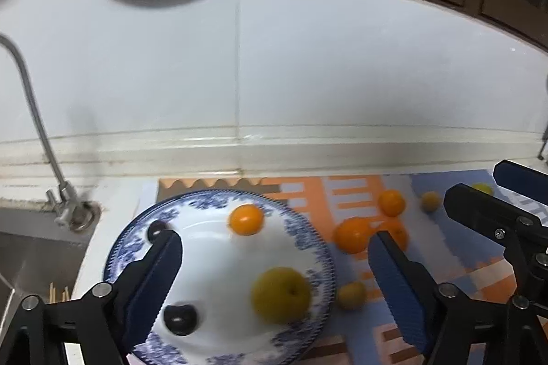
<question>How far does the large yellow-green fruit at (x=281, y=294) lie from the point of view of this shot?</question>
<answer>7.4 inches</answer>
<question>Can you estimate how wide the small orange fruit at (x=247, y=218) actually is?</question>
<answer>1.5 inches</answer>
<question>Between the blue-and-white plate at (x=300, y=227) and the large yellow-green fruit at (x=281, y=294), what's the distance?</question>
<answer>4.1 inches</answer>
